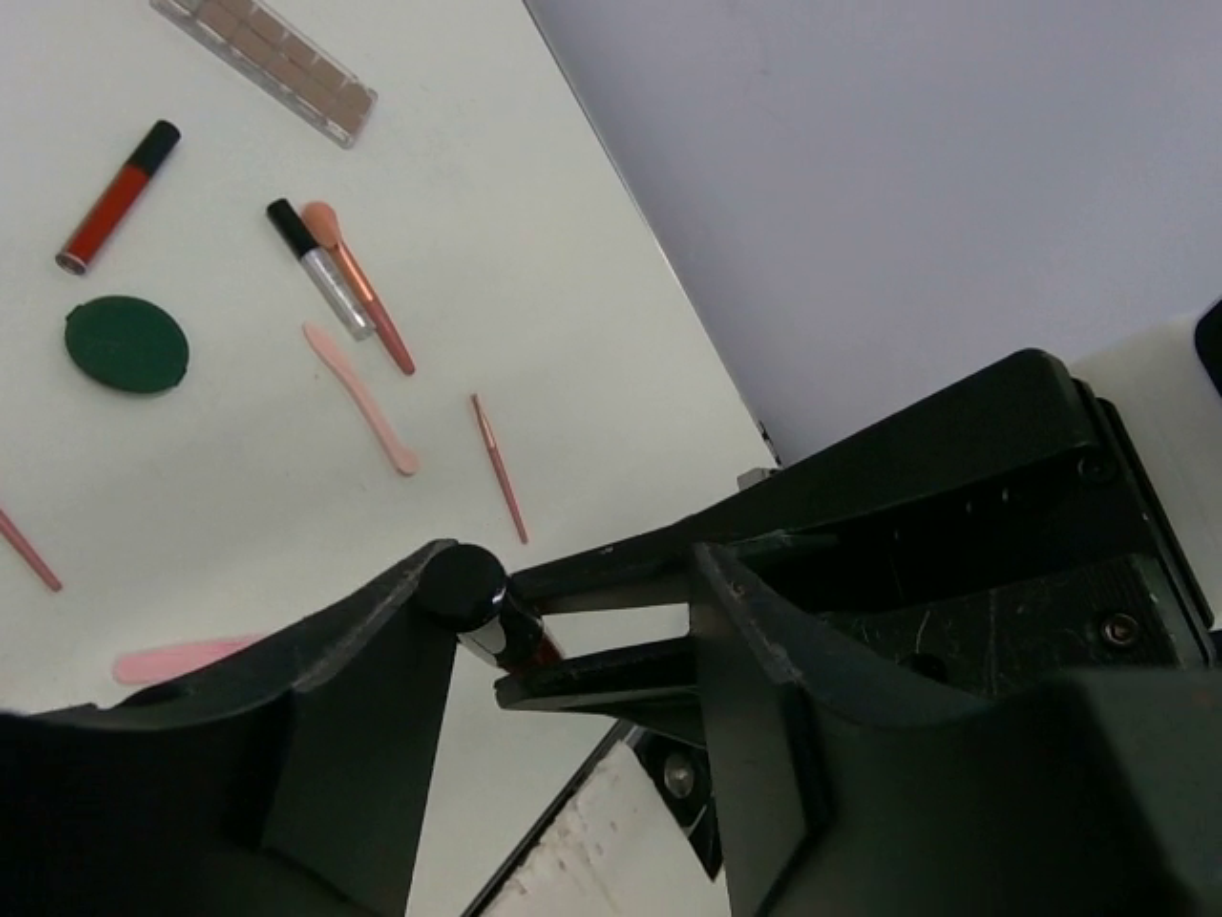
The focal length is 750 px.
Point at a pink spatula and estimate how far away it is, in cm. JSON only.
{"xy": [363, 396], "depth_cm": 43.7}
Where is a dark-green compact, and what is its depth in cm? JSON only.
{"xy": [126, 344], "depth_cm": 35.2}
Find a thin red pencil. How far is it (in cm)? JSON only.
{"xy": [501, 469], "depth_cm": 49.3}
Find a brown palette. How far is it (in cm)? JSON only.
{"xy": [268, 67], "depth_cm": 44.9}
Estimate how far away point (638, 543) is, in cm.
14.9
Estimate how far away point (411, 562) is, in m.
0.129
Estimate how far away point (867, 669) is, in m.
0.083
